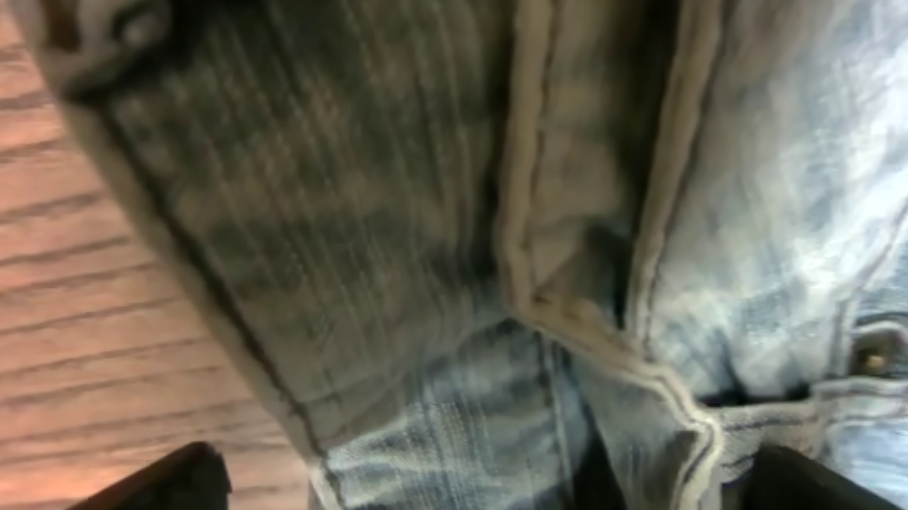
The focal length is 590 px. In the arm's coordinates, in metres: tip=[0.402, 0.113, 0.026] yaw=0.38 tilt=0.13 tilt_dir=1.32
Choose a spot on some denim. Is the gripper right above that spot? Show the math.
Denim: pixel (597, 204)
Where the gripper would land: (477, 402)
Gap right in the picture ~ 0.020 m
Gap up in the picture ~ 0.040 m
Picture right, in the arm's axes = (cos(yaw), sin(yaw)) = (cos(0.38), sin(0.38)) = (0.929, 0.371)
Picture up, in the arm's axes = (-sin(yaw), cos(yaw)) = (-0.371, 0.929)
Move = gap right * picture right + gap up * picture up = 0.020 * (0.929, 0.371) + 0.040 * (-0.371, 0.929) = (0.004, 0.045) m
Target = tip + move = (0.402, 0.113) + (0.004, 0.045) = (0.406, 0.158) m
Distance to move = sqrt(0.004**2 + 0.045**2) = 0.045 m
Lined up (within 0.02 m)? 0.045 >= 0.02, so no
